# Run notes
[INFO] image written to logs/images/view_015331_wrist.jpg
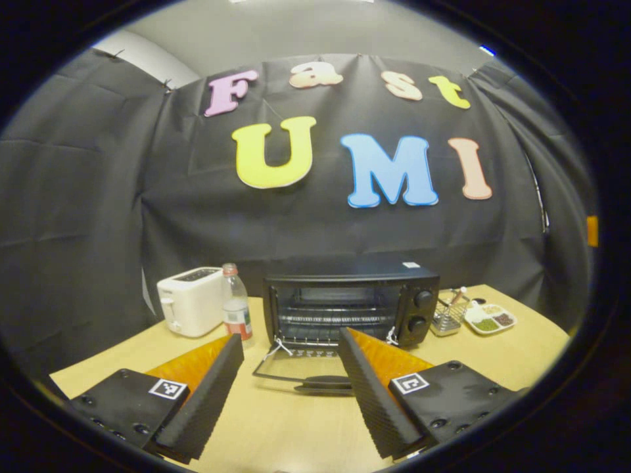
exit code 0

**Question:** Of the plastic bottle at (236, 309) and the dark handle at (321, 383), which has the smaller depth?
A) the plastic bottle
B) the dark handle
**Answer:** B)

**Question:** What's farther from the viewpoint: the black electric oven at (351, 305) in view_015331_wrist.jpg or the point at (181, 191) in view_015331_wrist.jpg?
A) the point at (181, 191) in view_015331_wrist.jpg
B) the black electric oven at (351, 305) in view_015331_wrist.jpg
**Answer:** A)

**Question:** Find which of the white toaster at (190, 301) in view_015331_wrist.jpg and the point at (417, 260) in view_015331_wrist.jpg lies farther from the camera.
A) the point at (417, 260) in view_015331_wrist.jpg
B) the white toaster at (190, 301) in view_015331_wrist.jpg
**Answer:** A)

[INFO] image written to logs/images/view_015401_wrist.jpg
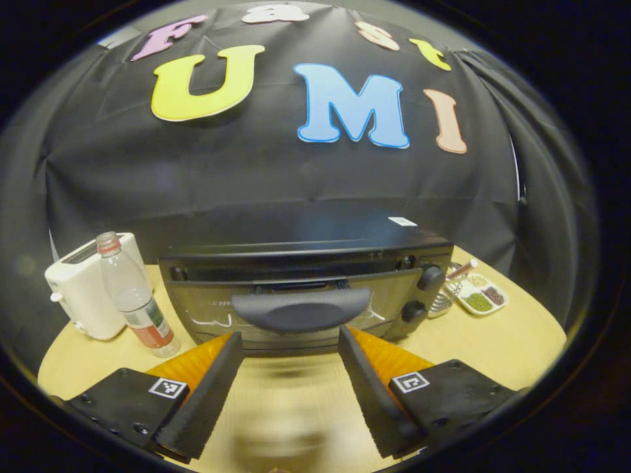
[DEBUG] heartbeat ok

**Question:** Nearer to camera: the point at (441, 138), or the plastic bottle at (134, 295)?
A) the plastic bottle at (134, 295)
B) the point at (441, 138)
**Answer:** A)

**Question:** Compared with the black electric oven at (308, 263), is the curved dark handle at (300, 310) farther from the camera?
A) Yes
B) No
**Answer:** B)

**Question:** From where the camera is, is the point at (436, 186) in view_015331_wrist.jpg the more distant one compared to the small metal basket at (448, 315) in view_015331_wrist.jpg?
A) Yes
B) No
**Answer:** A)

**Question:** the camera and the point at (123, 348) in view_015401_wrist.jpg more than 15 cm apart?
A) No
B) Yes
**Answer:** B)

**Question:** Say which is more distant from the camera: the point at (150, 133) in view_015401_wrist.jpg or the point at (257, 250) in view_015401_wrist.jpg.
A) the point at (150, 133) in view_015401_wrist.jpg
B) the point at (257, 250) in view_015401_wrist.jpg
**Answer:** A)

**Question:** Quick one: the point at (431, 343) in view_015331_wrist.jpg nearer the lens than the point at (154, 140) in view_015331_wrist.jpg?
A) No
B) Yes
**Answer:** B)

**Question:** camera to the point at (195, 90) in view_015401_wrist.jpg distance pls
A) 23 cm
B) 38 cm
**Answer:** B)

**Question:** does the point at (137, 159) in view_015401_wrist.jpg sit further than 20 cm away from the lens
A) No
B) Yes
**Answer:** B)

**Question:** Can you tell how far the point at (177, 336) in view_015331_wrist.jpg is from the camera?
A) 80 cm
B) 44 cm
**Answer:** B)

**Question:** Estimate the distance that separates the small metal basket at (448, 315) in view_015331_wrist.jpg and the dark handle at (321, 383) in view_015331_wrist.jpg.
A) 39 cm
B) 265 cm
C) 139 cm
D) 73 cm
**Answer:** A)

